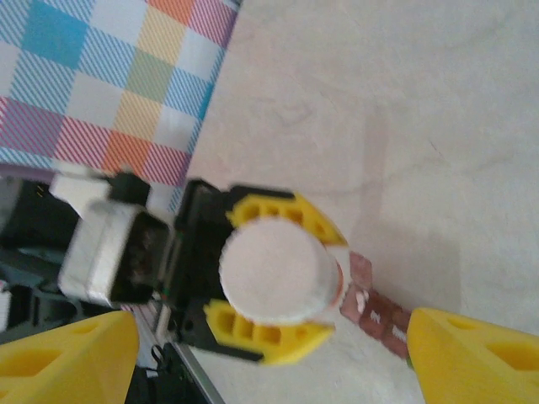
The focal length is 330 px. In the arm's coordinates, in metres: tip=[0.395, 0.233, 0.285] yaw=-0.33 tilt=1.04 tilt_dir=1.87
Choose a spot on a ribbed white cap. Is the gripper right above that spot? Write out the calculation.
Ribbed white cap: pixel (280, 273)
Going straight down, the gripper lands at: (502, 314)
Error right in the picture: about -0.018 m
Error up in the picture: about 0.018 m
Picture right, in the arm's axes = (cos(yaw), sin(yaw)) = (cos(-0.33), sin(-0.33)) = (0.946, -0.324)
Picture up, in the arm's axes = (-sin(yaw), cos(yaw)) = (0.324, 0.946)
Move = error right * picture right + error up * picture up = -0.018 * (0.946, -0.324) + 0.018 * (0.324, 0.946) = (-0.011, 0.023) m
New position = tip + move = (0.395, 0.233) + (-0.011, 0.023) = (0.384, 0.256) m
Length of the move = sqrt((-0.011)^2 + 0.023^2) = 0.025 m
Lined up (within 0.02 m)? 0.025 >= 0.02, so no
